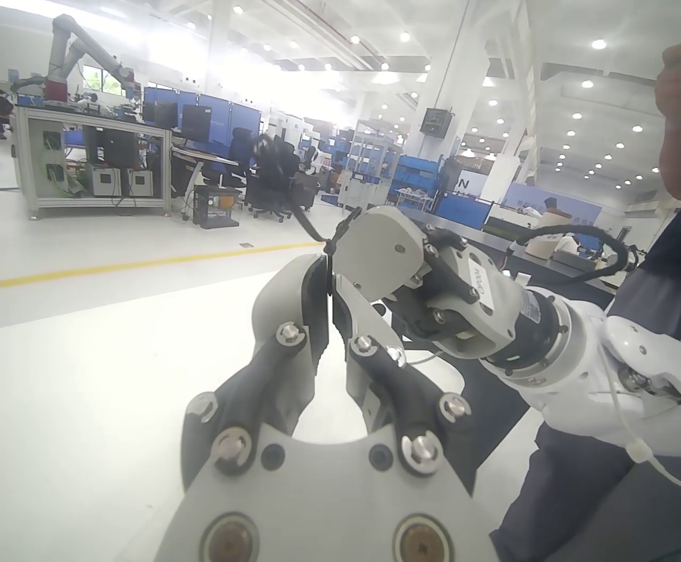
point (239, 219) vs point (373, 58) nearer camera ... Point (239, 219).
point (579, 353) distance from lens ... 0.16 m.
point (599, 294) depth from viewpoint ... 0.60 m.
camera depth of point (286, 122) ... 4.27 m.
